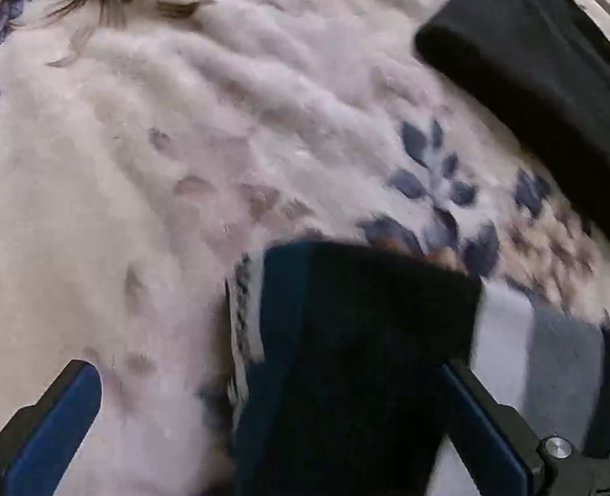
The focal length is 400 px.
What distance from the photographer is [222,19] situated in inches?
8.16

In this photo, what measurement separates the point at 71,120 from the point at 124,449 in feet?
0.526

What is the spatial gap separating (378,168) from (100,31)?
0.180 metres

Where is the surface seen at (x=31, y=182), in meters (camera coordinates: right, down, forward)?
(-0.129, -0.031, 0.157)

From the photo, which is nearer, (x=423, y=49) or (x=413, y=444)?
(x=413, y=444)

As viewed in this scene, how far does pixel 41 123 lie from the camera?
0.164m

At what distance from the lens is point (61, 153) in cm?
16.4

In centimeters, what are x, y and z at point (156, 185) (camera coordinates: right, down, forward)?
(-6.9, -2.9, 17.6)

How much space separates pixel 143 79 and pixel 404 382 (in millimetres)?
188

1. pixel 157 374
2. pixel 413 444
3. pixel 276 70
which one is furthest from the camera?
pixel 276 70

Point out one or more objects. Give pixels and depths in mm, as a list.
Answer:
- folded black garment [550,95]: 227 mm
- striped garment [328,421]: 124 mm

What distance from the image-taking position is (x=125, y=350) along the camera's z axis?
157 mm

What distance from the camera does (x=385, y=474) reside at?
0.390 feet

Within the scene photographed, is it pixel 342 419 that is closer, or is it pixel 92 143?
pixel 342 419

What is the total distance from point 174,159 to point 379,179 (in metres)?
0.108

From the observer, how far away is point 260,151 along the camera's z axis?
0.640 feet

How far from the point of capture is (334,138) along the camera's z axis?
0.690 ft

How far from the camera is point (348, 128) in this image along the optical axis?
21.5cm
